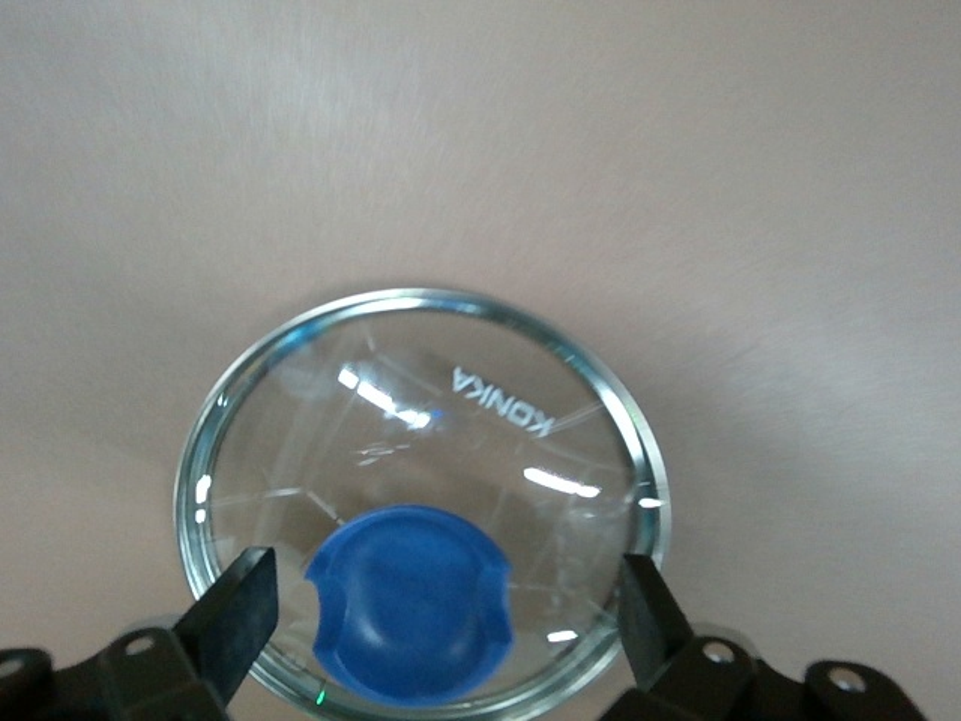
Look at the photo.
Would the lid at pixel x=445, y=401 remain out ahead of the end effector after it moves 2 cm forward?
yes
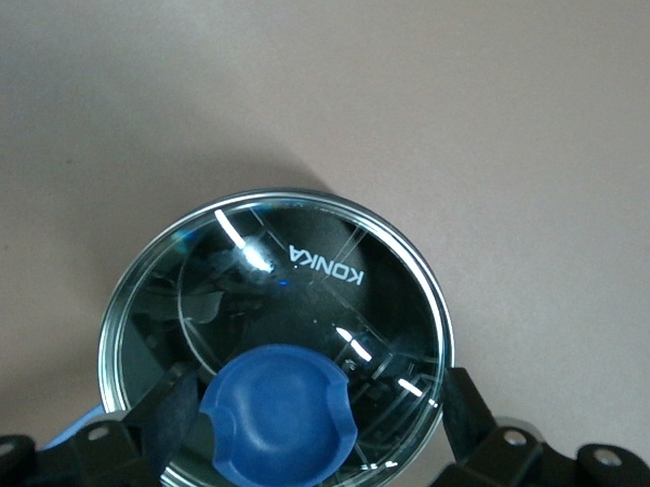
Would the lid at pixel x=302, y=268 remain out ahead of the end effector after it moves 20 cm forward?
no
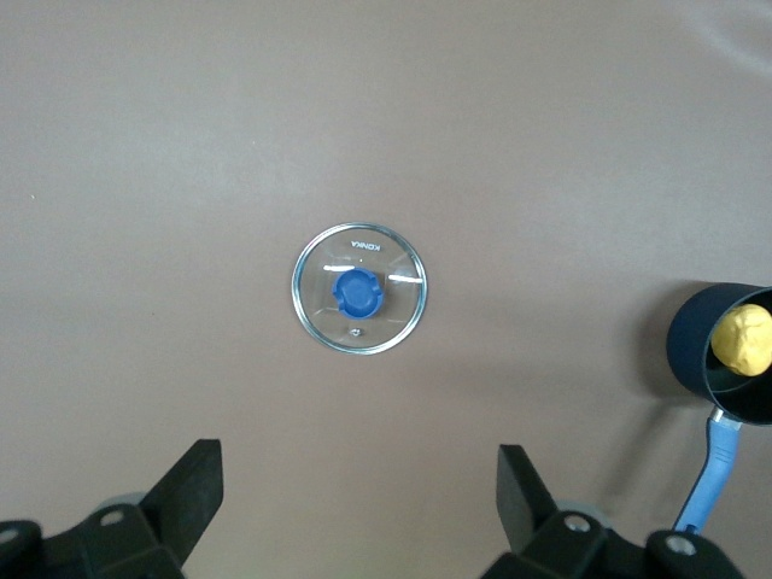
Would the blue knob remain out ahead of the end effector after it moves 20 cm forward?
yes
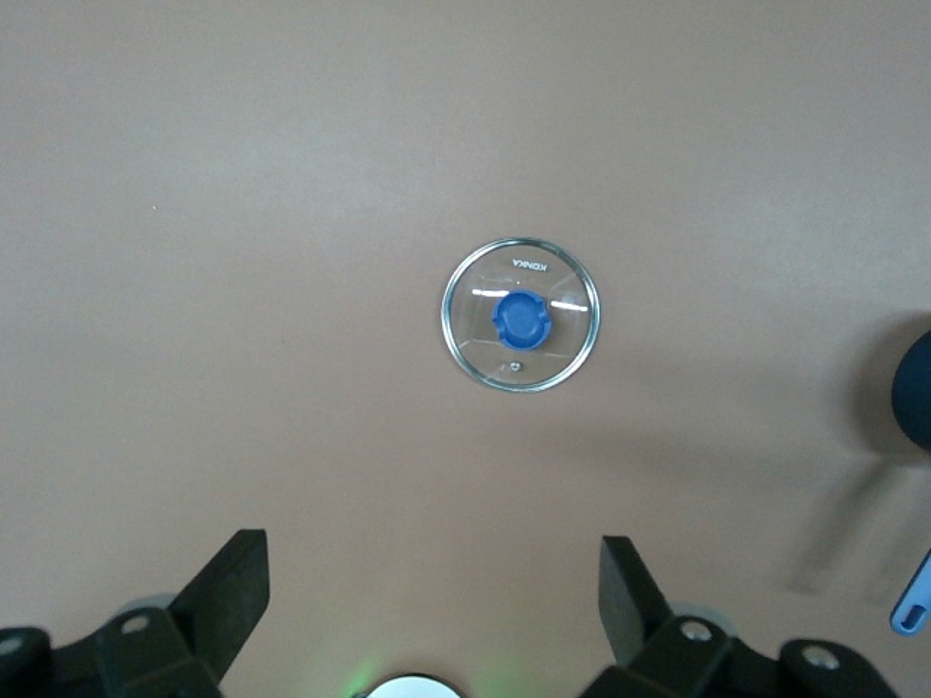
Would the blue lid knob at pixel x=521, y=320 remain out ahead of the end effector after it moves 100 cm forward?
no
